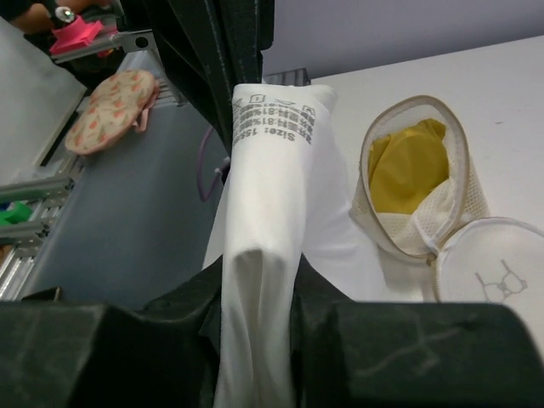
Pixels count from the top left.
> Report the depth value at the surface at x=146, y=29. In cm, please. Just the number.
16.6
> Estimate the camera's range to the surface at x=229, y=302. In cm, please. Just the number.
8.4
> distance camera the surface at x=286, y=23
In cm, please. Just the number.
68.5
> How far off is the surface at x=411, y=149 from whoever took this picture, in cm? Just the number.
42.6
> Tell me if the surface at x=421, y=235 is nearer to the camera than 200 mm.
no
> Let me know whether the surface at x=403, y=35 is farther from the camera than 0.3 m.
yes
